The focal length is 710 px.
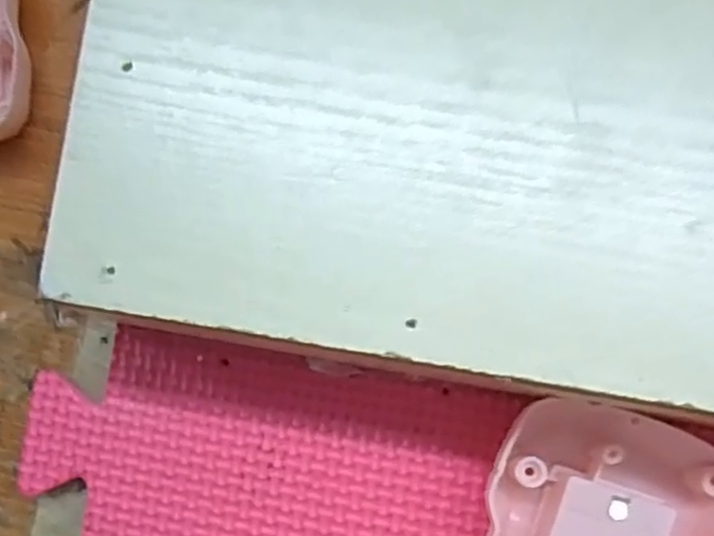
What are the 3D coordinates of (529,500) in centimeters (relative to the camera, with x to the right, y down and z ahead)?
(4.3, 6.0, 17.9)

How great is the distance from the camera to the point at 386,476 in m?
0.18

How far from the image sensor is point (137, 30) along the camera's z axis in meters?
0.16

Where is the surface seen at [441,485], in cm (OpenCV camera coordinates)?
(2.1, 5.8, 18.3)

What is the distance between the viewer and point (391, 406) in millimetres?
186

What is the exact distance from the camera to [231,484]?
18.2cm

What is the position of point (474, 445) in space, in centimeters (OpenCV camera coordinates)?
(3.0, 4.7, 18.4)

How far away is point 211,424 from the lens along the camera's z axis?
0.18 metres

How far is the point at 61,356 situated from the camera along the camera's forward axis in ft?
0.65

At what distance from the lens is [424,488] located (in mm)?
182

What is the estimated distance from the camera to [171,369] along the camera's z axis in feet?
0.62

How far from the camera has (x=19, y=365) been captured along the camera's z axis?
19.9 cm

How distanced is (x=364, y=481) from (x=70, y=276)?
91mm
